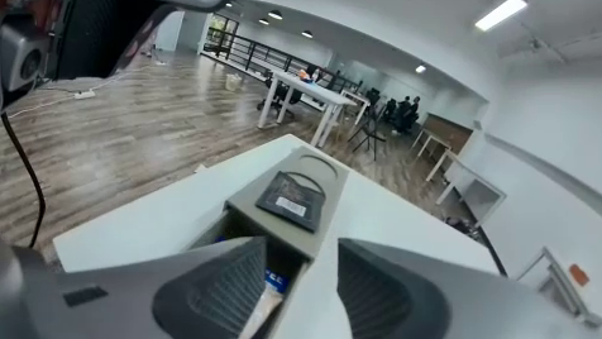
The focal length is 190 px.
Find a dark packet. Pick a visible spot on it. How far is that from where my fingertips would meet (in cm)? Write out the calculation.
Where the fingertips would meet: at (291, 234), depth ≈ 10.7 cm
Dark packet: at (294, 195), depth ≈ 24.3 cm
Ahead = object depth - fingertip depth = 24.3 - 10.7 = 13.6 cm
Right of the fingertips ≈ -0.5 cm
Down from the fingertips ≈ 1.3 cm
Total distance = √(ahead² + right² + down²) = √(13.6² + (-0.5)² + 1.3²) = 13.7 cm
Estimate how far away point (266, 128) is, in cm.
244.9
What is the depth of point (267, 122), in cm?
264.3
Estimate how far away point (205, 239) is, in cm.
17.1
